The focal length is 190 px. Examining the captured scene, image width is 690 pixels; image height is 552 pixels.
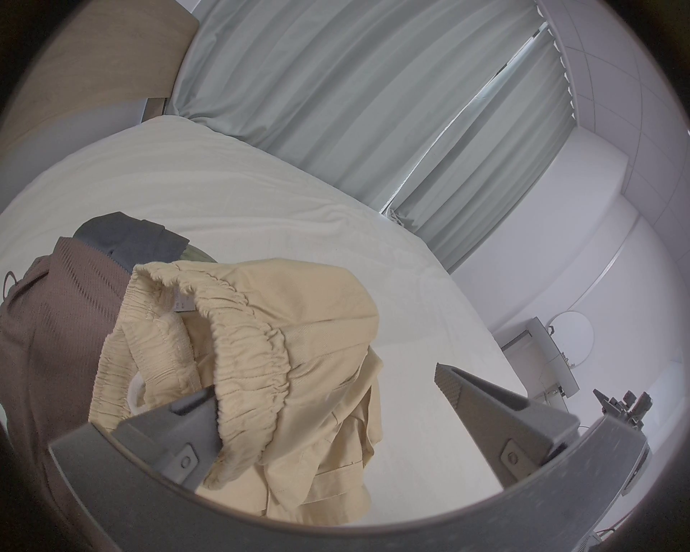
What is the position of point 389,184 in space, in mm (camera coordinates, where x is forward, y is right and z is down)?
(1150, 301, -616)

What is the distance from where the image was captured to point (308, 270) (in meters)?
0.137

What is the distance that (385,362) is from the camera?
303 mm

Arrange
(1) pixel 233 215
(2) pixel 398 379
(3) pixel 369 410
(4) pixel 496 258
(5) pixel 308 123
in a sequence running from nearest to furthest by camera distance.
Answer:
(3) pixel 369 410 < (2) pixel 398 379 < (1) pixel 233 215 < (5) pixel 308 123 < (4) pixel 496 258

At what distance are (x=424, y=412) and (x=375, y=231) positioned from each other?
2.378ft

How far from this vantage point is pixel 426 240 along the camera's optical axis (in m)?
1.693

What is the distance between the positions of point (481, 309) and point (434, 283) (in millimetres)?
1532

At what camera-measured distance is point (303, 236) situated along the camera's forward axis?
427 millimetres

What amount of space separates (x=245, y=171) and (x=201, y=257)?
44.7cm

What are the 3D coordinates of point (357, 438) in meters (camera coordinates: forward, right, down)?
(0.158, 0.014, 0.171)

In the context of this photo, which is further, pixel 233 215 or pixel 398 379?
pixel 233 215

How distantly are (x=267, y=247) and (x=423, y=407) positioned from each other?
0.407 meters

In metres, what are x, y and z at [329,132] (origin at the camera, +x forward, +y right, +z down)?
(0.837, -0.079, -0.764)

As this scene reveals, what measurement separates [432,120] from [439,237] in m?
1.042

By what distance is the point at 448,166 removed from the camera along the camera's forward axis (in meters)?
1.082

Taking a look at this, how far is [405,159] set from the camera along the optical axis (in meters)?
1.035

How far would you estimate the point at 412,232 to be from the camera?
153.7 cm

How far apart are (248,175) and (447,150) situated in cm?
123.2

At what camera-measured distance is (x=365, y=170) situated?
3.455 feet

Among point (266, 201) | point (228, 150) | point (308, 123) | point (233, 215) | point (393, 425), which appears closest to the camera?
point (393, 425)

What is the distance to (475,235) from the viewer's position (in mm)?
1711

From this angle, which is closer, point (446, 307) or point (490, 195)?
point (446, 307)

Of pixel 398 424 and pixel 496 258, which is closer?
pixel 398 424
